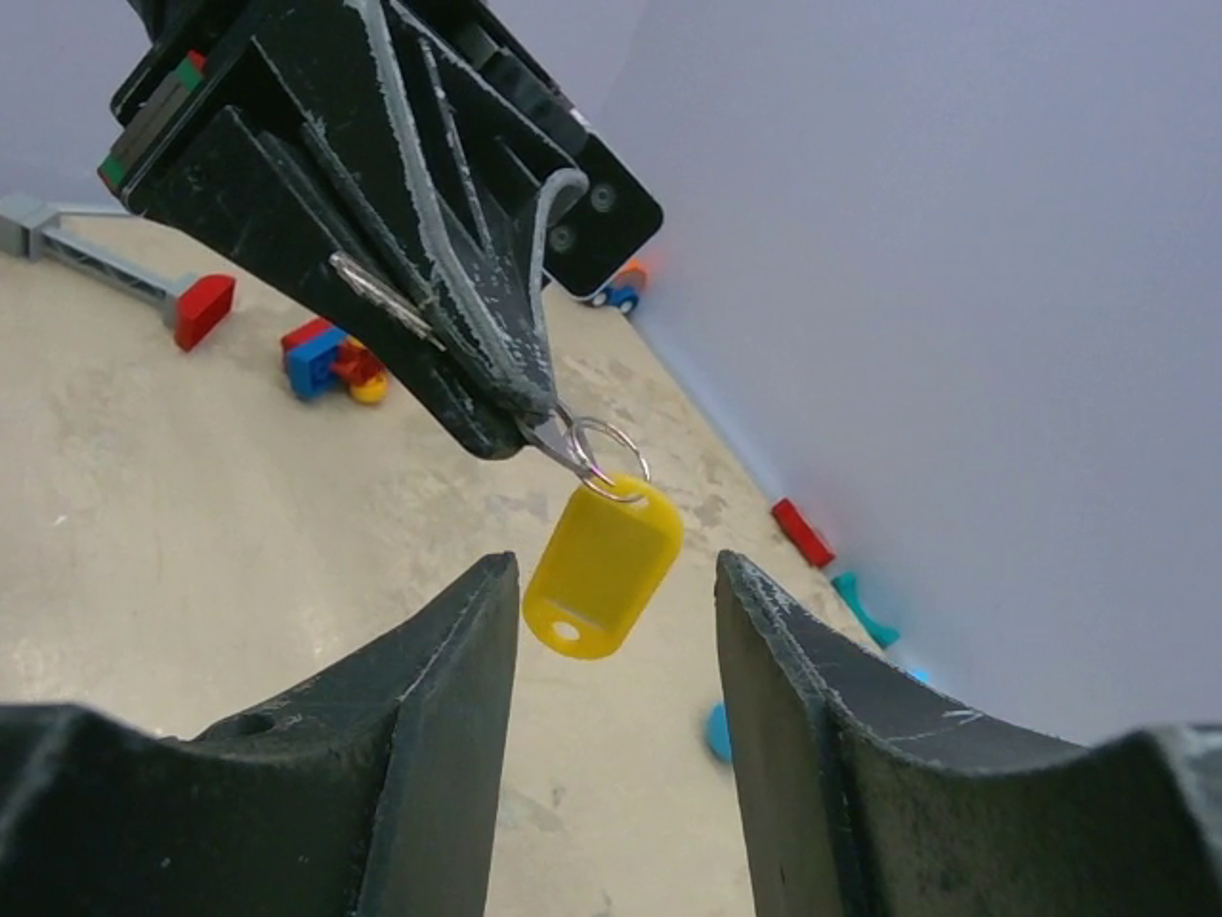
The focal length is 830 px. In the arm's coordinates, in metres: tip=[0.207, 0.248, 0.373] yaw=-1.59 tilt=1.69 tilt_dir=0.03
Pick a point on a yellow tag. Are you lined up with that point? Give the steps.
Yellow tag: pixel (602, 572)
Where the gripper would land if lowered straight down: (611, 616)
Gap right in the image ≈ -0.004 m
Gap up in the image ≈ 0.005 m
Image right, in the arm's axes = (cos(yaw), sin(yaw)) = (cos(-1.59), sin(-1.59)) = (-0.019, -1.000)
Image up, in the arm's axes = (-sin(yaw), cos(yaw)) = (1.000, -0.019)
Move = gap right × image right + gap up × image up = -0.004 × (-0.019, -1.000) + 0.005 × (1.000, -0.019) = (0.005, 0.004) m
Target = tip + move = (0.207, 0.248) + (0.005, 0.004) = (0.212, 0.252) m
Distance to move = √(0.005² + 0.004²) = 0.006 m
Lined up (within 0.02 m)? 0.006 < 0.02, so yes
